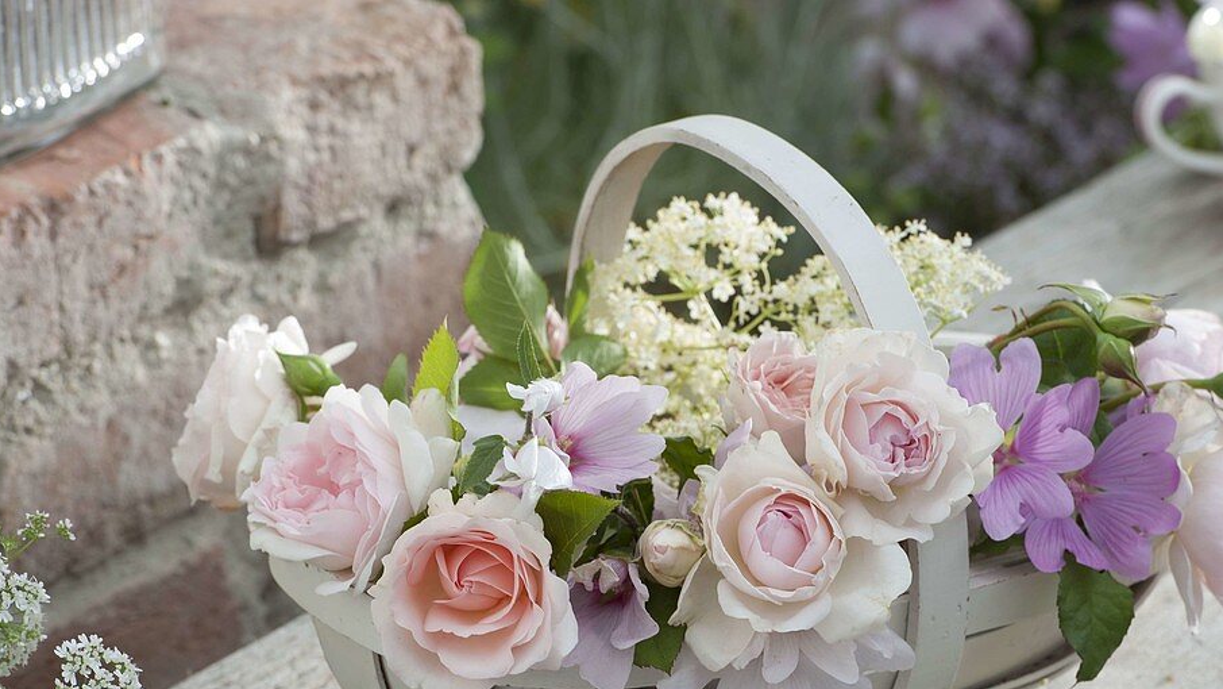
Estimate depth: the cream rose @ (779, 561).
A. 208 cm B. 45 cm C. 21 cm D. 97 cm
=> D
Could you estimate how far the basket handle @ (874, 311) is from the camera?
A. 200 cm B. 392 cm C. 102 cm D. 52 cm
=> C
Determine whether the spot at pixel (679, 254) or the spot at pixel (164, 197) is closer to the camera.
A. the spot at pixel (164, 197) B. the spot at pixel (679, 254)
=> B
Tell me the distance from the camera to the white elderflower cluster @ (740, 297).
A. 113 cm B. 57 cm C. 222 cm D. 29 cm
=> A
